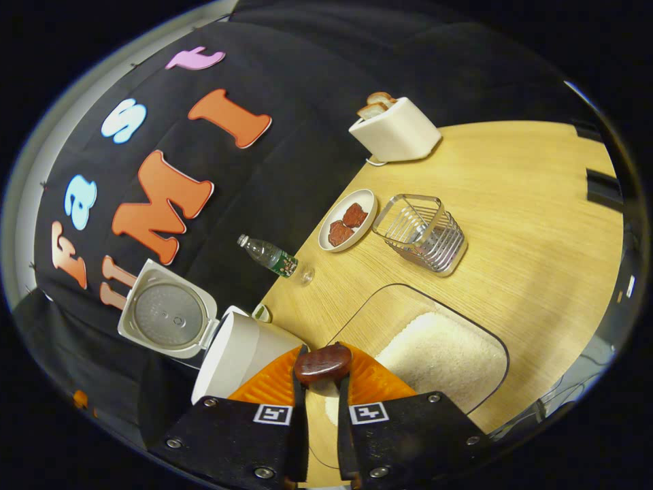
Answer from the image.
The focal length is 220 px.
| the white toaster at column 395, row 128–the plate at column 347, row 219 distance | 29.2 centimeters |
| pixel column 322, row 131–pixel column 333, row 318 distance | 68.4 centimeters |
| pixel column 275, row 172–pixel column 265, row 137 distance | 14.6 centimeters |
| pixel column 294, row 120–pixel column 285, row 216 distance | 39.4 centimeters |
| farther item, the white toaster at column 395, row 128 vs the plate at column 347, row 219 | the plate |
